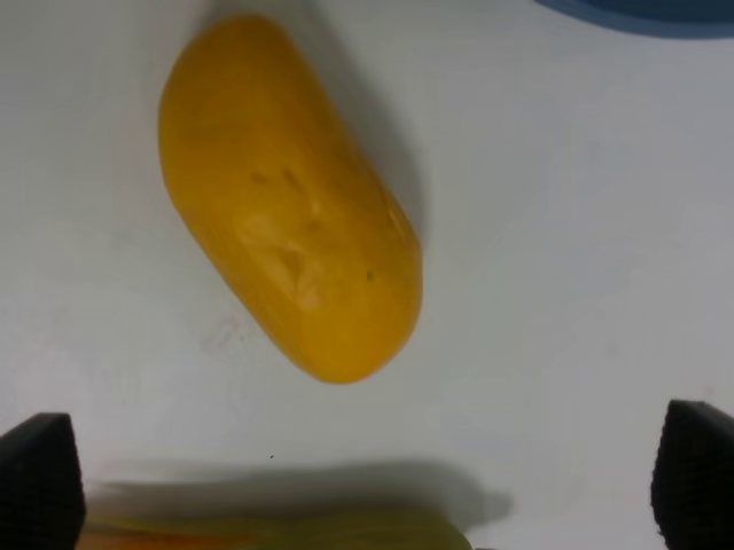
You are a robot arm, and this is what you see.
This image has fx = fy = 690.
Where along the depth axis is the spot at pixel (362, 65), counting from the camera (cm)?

22.5 cm

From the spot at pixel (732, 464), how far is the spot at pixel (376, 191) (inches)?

4.7 in

